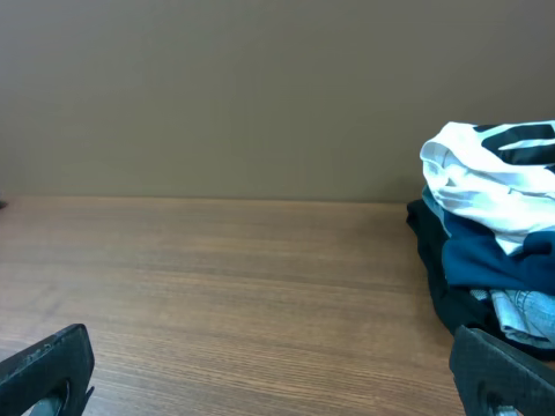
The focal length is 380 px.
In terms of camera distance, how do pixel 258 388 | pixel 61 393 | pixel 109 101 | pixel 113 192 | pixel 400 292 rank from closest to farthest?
pixel 61 393, pixel 258 388, pixel 400 292, pixel 109 101, pixel 113 192

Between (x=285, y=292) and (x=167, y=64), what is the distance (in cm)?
41.4

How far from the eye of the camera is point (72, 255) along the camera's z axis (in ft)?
1.79

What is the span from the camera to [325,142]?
59.4 cm

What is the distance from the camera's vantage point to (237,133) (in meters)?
0.62

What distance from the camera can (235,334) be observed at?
37.0 cm

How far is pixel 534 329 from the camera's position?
30.3cm

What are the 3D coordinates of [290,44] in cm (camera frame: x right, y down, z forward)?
(1.9, -23.5, 53.7)

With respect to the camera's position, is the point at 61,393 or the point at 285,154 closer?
the point at 61,393

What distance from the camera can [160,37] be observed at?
57.9 centimetres

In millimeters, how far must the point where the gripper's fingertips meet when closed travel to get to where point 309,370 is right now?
252

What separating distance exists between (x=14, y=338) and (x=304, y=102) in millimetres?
472

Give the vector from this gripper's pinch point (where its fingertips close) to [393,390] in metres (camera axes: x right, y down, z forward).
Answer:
(0.093, 0.111, 0.203)

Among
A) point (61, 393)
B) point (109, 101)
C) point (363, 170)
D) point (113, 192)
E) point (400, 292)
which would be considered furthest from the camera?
point (113, 192)

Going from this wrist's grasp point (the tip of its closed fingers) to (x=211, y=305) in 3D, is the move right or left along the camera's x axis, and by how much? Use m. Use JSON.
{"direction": "left", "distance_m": 0.074}

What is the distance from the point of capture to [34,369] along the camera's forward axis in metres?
0.07

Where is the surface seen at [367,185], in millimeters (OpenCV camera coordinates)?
(146, -37, 610)

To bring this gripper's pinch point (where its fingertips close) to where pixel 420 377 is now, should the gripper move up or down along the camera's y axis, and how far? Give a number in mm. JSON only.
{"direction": "down", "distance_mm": 105}

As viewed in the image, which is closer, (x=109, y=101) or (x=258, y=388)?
(x=258, y=388)

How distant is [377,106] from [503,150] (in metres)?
0.20

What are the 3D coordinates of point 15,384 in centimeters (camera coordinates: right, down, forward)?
(-4.7, 3.2, 6.7)

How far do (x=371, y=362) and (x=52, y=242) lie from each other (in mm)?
519

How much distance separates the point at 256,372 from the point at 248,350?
0.092 feet

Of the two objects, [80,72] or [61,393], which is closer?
[61,393]

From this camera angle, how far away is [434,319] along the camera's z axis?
36.5cm

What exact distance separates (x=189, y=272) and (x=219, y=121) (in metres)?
0.27

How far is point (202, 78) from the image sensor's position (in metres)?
0.59
